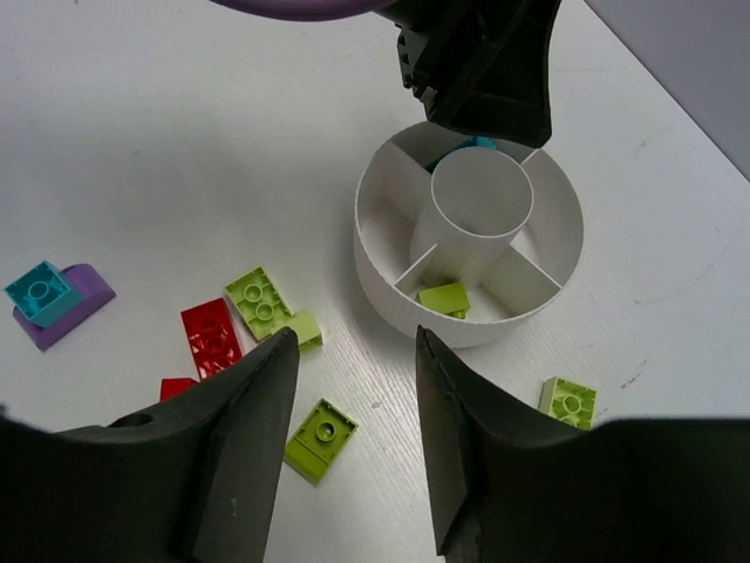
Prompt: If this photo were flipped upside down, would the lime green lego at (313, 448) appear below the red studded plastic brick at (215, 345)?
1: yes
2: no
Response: 2

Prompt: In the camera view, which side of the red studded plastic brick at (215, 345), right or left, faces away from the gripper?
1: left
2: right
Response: 1

